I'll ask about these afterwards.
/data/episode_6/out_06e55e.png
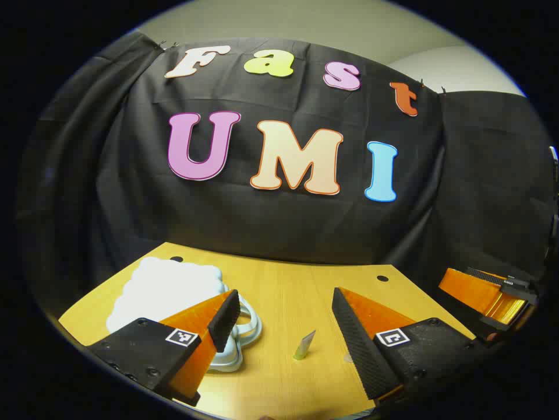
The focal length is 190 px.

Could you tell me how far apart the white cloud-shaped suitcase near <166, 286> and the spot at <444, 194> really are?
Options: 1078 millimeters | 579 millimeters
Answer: 1078 millimeters
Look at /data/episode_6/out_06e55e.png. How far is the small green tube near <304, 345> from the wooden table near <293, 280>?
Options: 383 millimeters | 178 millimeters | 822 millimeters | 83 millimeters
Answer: 383 millimeters
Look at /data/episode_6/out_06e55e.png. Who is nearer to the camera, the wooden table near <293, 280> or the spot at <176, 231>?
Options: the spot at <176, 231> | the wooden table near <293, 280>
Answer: the wooden table near <293, 280>
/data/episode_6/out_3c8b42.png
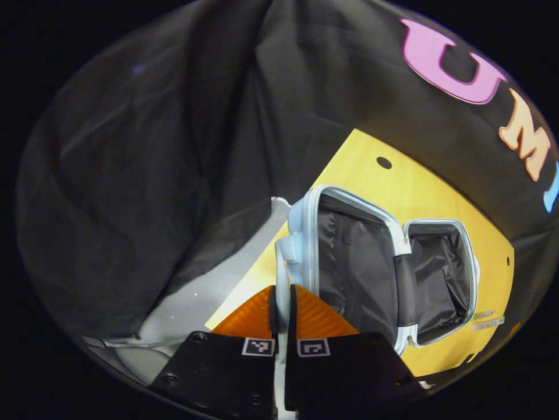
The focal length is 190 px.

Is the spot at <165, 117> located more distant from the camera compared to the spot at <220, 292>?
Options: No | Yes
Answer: No
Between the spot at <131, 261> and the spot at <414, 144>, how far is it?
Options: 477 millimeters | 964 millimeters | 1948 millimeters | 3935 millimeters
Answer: 964 millimeters
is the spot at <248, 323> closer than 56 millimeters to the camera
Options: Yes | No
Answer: No
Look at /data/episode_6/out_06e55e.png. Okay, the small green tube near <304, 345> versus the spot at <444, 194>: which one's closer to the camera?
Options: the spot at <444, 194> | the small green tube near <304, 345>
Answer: the small green tube near <304, 345>
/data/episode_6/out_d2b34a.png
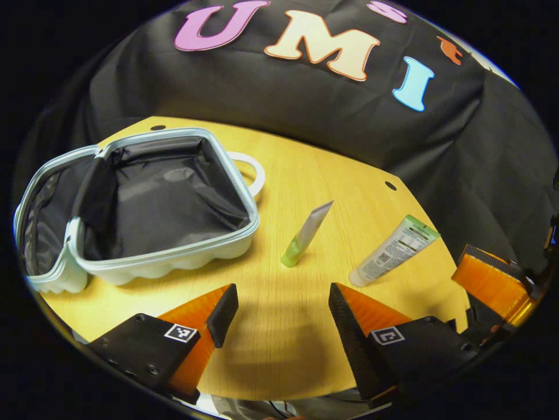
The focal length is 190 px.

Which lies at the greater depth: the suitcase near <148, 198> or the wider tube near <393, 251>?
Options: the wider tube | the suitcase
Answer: the suitcase
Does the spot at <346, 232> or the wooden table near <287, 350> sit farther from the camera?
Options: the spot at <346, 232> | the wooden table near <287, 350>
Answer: the spot at <346, 232>
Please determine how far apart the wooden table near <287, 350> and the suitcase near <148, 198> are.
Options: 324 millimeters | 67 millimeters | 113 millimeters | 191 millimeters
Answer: 324 millimeters
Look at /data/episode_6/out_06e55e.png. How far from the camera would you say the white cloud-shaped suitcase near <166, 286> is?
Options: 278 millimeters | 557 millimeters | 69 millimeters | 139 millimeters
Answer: 278 millimeters
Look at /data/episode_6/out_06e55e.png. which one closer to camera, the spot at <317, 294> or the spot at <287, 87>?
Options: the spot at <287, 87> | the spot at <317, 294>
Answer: the spot at <317, 294>
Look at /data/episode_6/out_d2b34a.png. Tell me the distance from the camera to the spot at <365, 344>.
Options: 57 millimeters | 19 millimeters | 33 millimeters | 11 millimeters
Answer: 57 millimeters
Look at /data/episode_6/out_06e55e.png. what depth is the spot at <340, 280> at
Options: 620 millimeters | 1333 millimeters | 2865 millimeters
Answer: 620 millimeters
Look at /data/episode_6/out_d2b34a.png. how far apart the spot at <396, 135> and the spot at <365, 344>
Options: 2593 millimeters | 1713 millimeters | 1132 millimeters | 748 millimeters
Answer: 748 millimeters
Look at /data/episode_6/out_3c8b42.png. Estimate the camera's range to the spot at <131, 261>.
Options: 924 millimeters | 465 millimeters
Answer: 465 millimeters
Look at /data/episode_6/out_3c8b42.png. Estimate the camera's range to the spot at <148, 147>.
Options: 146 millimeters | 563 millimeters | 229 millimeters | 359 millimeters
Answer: 359 millimeters
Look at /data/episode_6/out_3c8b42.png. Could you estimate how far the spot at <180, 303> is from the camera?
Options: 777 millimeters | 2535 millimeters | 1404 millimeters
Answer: 777 millimeters
